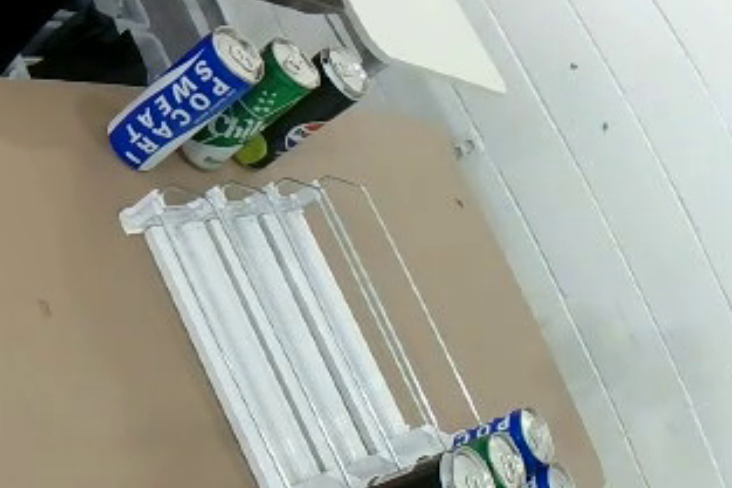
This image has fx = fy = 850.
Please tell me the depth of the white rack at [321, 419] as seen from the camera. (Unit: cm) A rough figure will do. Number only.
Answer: 70
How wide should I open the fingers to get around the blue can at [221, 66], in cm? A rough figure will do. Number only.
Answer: 5
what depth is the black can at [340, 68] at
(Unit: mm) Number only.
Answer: 710
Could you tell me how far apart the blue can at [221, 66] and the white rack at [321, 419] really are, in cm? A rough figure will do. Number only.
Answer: 30
